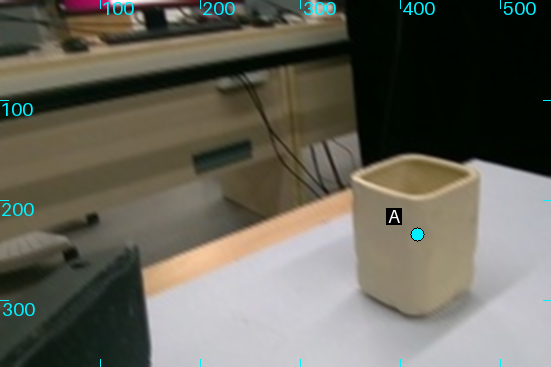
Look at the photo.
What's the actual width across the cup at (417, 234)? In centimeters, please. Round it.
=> roughly 10cm
